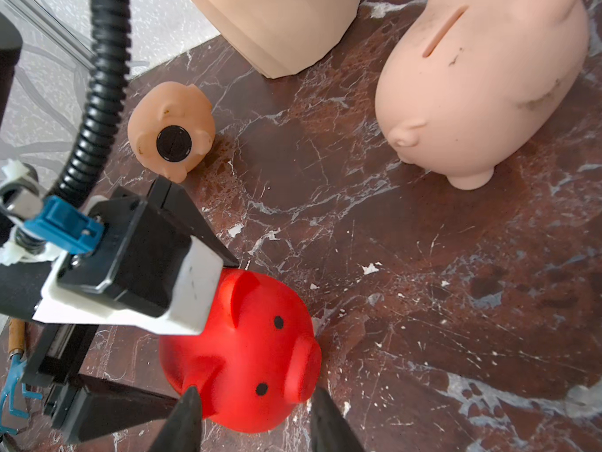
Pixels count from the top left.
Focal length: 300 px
Input: What's the distance between the tipped tan piggy bank at (169, 137) and point (254, 317)? Report lengths in cm.
Output: around 27.6 cm
Input: What's the distance between point (297, 56) and point (289, 171)? Report lengths in cm.
Output: around 13.6 cm
Input: What's the distance between point (529, 57) and point (401, 271)? Report lengths in cm.
Output: around 14.0 cm
Input: What's the distance between point (370, 195) and point (423, 224)? Report lengths in cm.
Output: around 5.2 cm
Input: The tipped tan piggy bank at (169, 137) or point (401, 271), which one's closer?
Output: point (401, 271)
Input: I'd like the distance from the camera to point (297, 56). Report lengths in cm.
Output: around 36.5 cm
Input: At what distance from the camera does point (370, 195) appear? Report lengths in cm.
Output: around 28.5 cm
Input: Give me the range from the camera to point (254, 317). Report lengths in cm.
Output: around 17.8 cm
